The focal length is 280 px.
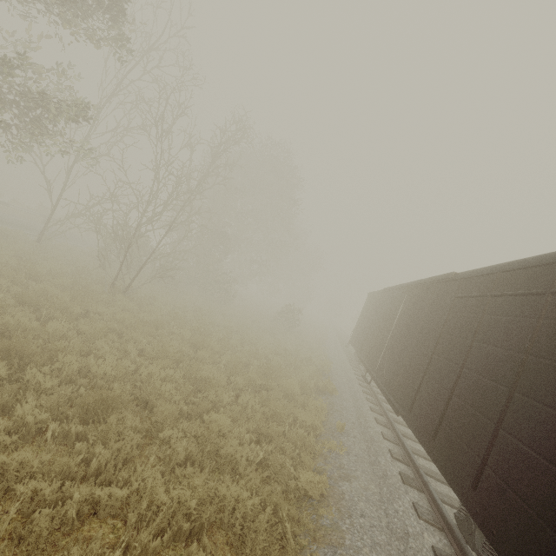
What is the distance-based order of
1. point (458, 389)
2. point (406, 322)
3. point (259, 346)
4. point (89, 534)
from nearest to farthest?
1. point (89, 534)
2. point (458, 389)
3. point (406, 322)
4. point (259, 346)

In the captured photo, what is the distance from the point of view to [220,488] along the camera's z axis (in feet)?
13.0

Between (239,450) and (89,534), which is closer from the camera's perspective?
(89,534)

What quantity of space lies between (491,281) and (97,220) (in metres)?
14.6

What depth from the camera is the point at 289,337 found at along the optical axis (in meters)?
19.4

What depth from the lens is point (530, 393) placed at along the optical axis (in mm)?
3389

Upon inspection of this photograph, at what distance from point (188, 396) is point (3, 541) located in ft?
12.3

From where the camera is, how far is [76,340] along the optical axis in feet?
23.3

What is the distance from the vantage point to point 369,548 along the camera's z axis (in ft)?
13.3

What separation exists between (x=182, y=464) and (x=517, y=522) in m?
4.56

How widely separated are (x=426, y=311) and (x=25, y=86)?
15.7 metres

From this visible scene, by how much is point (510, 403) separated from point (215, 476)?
4.76 m

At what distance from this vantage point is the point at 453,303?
6273 millimetres

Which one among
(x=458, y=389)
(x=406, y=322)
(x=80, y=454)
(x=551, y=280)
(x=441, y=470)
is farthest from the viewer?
(x=406, y=322)

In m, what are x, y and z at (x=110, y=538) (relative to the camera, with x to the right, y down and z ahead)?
(-2.02, 3.14, 3.36)

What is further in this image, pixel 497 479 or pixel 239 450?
pixel 239 450

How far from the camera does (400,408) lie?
6.75 meters

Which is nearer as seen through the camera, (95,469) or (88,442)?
(95,469)

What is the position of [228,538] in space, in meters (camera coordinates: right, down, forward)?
(-0.70, 3.71, 3.96)

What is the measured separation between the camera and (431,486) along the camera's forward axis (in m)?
5.79

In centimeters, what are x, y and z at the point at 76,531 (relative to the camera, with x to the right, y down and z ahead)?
(-238, 299, 329)

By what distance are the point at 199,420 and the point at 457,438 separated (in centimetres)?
464
